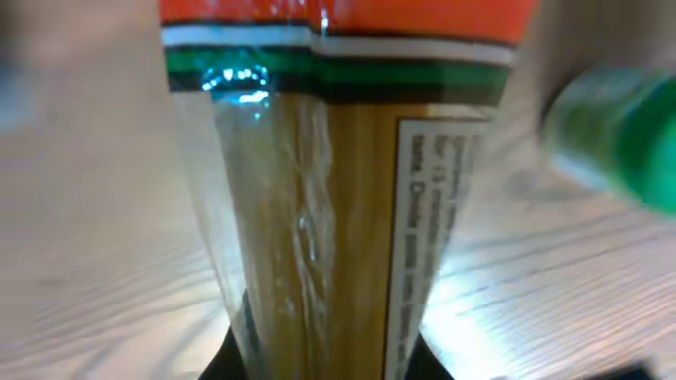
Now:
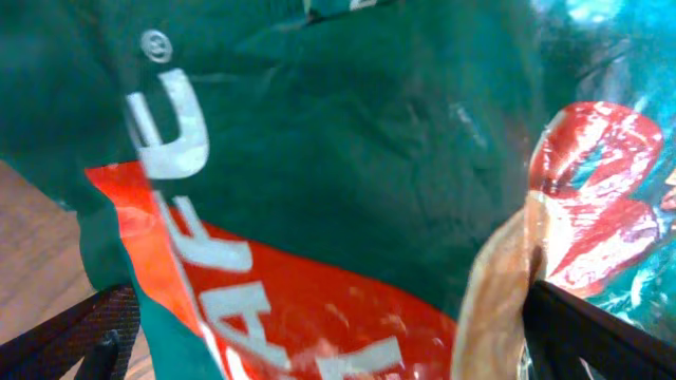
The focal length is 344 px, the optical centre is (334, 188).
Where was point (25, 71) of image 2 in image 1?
out of view
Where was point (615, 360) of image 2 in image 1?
on the gripper
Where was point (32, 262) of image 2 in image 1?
out of view
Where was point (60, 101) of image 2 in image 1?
out of view
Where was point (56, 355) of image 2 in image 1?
on the gripper
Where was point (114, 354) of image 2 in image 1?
on the gripper
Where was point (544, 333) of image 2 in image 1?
on the gripper
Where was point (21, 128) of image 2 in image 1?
out of view
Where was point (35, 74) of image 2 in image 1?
out of view
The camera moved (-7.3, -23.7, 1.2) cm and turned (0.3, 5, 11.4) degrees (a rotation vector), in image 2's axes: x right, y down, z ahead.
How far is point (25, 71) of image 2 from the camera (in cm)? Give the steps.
Match in image 1: out of view, so can't triangulate
Depth by eye ≈ 10.3 cm
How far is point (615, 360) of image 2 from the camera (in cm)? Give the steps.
Match in image 1: it moves with the camera, so can't triangulate
Depth by eye ≈ 6.3 cm
